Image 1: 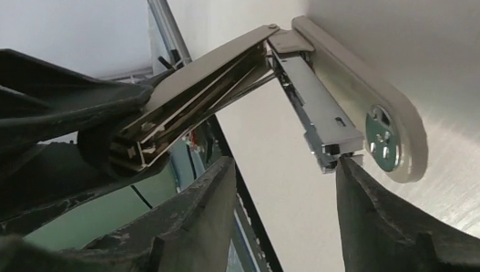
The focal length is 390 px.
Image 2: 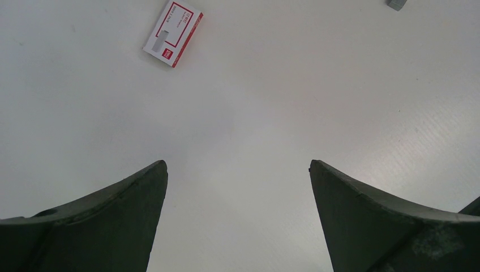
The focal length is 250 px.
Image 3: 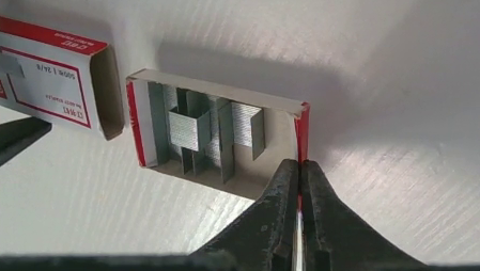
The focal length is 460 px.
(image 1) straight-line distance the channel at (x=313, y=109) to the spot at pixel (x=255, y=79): 6.8 cm
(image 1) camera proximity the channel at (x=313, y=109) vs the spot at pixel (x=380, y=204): The spot at pixel (x=380, y=204)
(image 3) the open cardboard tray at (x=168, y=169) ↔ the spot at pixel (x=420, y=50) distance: 10.1 cm
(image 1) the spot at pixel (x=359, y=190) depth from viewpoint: 10.3 cm
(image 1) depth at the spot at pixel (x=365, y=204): 9.3 cm
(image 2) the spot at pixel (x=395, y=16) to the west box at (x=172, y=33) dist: 24.1 cm
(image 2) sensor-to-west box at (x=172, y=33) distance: 26.9 cm
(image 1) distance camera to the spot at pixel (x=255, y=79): 23.0 cm
